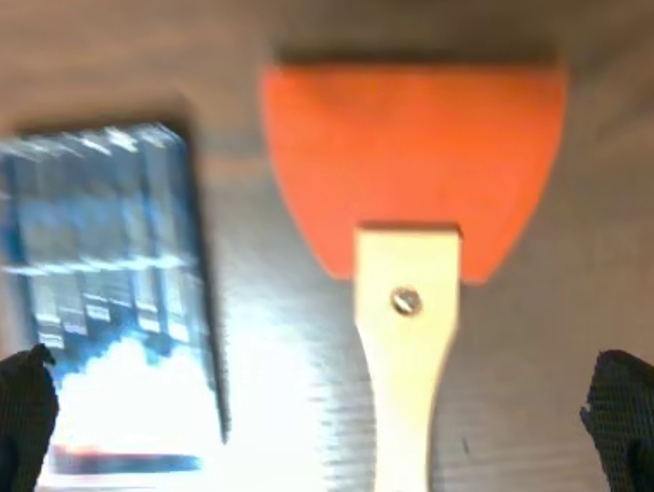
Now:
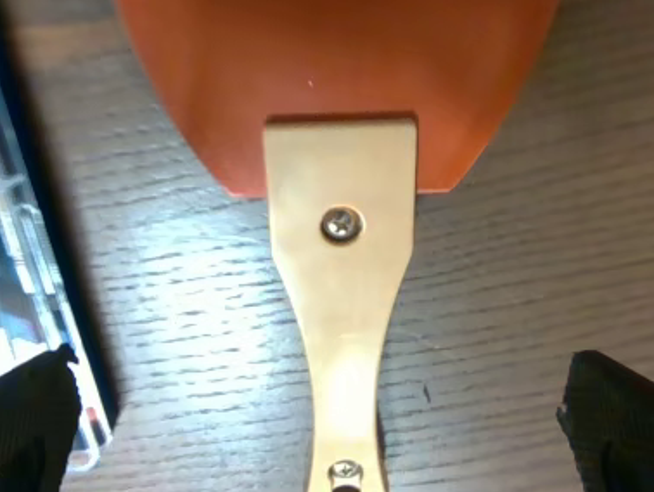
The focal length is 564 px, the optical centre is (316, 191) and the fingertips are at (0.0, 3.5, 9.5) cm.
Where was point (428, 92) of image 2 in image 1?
[468, 209]
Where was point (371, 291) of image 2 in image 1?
[425, 354]
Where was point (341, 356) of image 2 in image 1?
[402, 406]
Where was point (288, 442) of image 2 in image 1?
[353, 484]
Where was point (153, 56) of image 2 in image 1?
[288, 178]
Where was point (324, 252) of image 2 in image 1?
[393, 321]
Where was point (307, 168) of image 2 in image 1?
[384, 257]
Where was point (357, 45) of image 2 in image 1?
[420, 178]
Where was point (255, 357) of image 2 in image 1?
[333, 407]
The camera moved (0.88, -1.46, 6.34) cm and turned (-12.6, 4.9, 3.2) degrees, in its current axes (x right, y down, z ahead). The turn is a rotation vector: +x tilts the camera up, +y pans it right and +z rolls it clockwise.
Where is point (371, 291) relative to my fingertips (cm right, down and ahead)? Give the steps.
In image 1: (425, 354)
Lens distortion: small
Without the rotation = (425, 354) rotated by (12.6, -4.9, -3.2) degrees = (378, 220)
Shift in y = 220 - 291 = -71 px
Pixels from centre = 220 - 191 = 29 px
Depth = (focal length × move down - pixels from centre × move ahead) / shift = (564 × (-1.46) - 29 × 6.34) / (-71) = (-823.44 - 183.86) / (-71) = -1007.3 / (-71) = 14.2 cm
Right of the camera = (x - centre x) × depth / focal length = (371 - 316) × 14.2 / 564 = 1.4 cm
Down from the camera = (y - centre y) × depth / focal length = (291 - 191) × 14.2 / 564 = 2.5 cm
Offset = (right, down, depth) - fingertips = (1.4, 2.5, 14.2) - (0.0, 3.5, 9.5) = (1.4, -1.0, 4.7) cm
Would the fingertips close on that exact spot? no
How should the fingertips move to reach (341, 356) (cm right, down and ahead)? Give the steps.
In image 1: (402, 406)
Lens distortion: small
Without the rotation = (402, 406) rotated by (12.6, -4.9, -3.2) degrees = (357, 268)
Shift in y = 268 - 356 = -88 px
Pixels from centre = 268 - 191 = 77 px
Depth = (focal length × move down - pixels from centre × move ahead) / shift = (564 × (-1.46) - 77 × 6.34) / (-88) = (-823.44 - 488.18) / (-88) = -1311.62 / (-88) = 14.9 cm
Right of the camera = (x - centre x) × depth / focal length = (341 - 316) × 14.9 / 564 = 0.7 cm
Down from the camera = (y - centre y) × depth / focal length = (356 - 191) × 14.9 / 564 = 4.4 cm
Offset = (right, down, depth) - fingertips = (0.7, 4.4, 14.9) - (0.0, 3.5, 9.5) = (0.7, 0.9, 5.4) cm
Would the fingertips close on that exact spot? no
